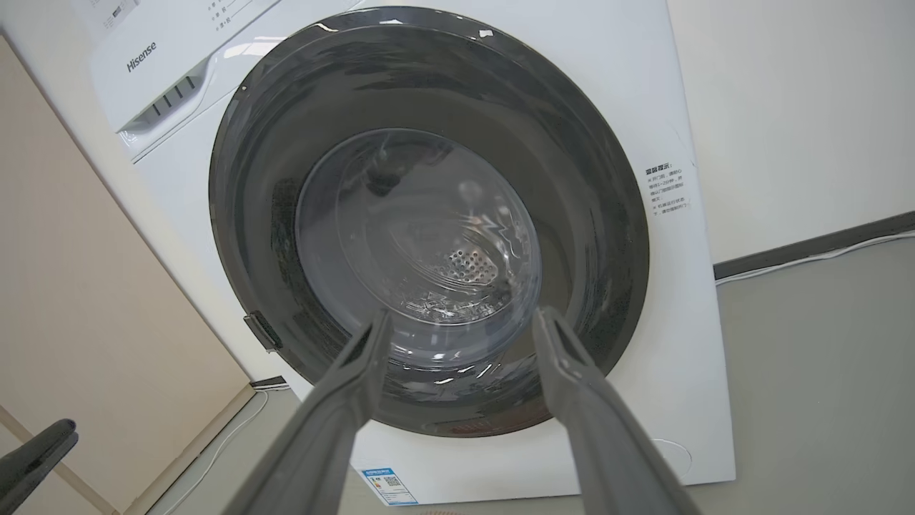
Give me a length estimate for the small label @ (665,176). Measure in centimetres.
Approx. 4.6 centimeters.
